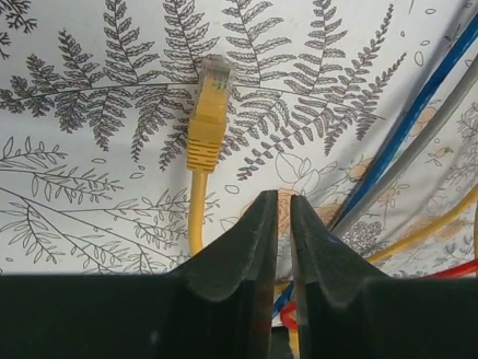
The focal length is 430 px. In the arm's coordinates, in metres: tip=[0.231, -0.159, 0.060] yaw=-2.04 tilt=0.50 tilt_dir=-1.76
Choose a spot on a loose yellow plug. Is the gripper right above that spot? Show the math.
Loose yellow plug: at (209, 105)
Where the gripper would land: (235, 130)
Error right in the image ≈ -0.012 m
Error up in the image ≈ 0.023 m
Image right, in the arm's axes = (cos(yaw), sin(yaw)) = (cos(-2.04), sin(-2.04)) = (-0.452, -0.892)
Image up, in the arm's axes = (-sin(yaw), cos(yaw)) = (0.892, -0.452)
Move = error right · image right + error up · image up = -0.012 · (-0.452, -0.892) + 0.023 · (0.892, -0.452) = (0.026, 0.000) m
Goal = tip + move = (0.231, -0.159) + (0.026, 0.000) = (0.257, -0.159) m
Distance to move = √(0.026² + 0.000²) = 0.026 m
Lined up (within 0.02 m)? 0.026 ≥ 0.02, so no
